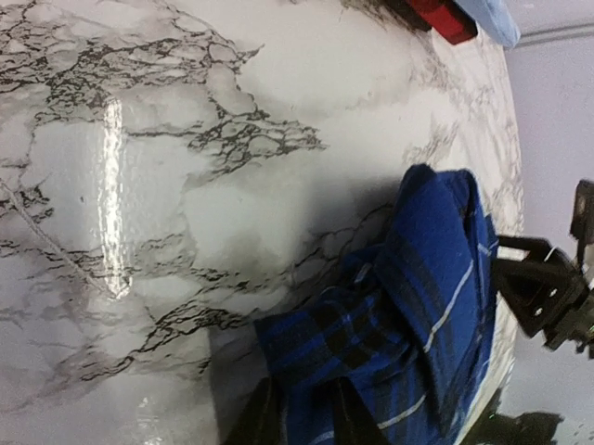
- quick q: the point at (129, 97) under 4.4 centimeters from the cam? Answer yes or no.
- No
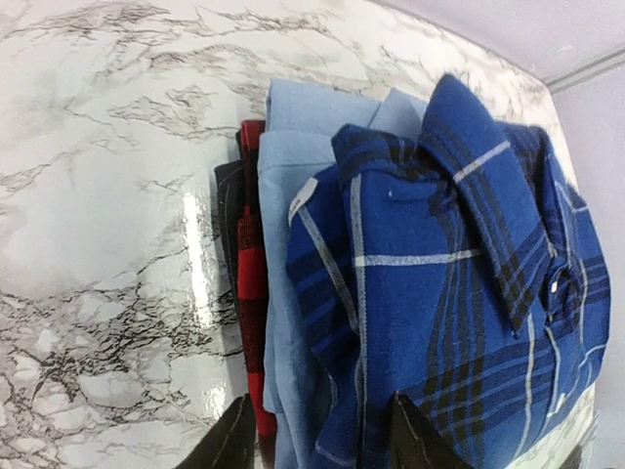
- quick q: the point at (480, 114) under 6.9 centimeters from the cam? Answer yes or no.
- No
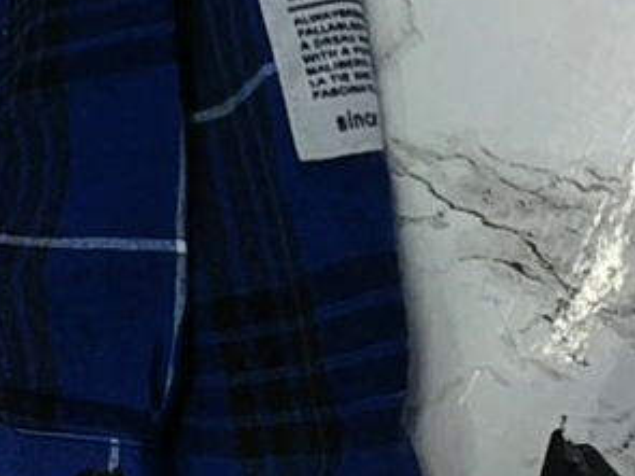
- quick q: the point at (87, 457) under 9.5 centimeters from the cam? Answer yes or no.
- No
